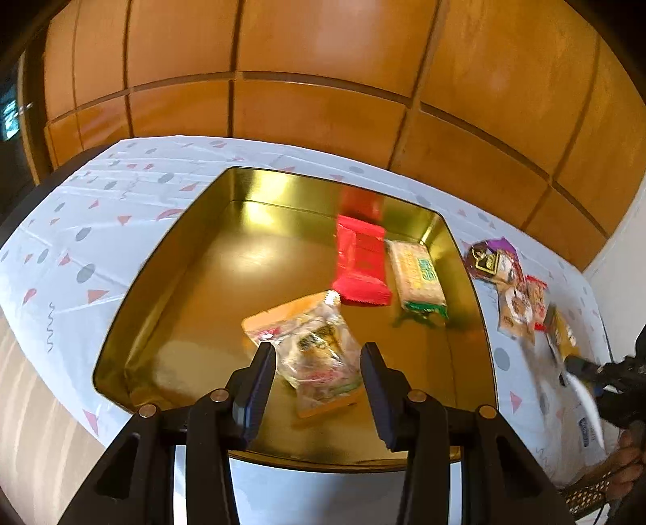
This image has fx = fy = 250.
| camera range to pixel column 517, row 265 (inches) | 12.5 |
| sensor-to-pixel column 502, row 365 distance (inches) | 8.7 |
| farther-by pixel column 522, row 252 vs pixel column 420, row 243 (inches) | 3.1 |
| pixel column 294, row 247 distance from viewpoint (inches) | 10.7 |
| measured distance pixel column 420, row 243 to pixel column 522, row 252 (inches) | 12.1 |
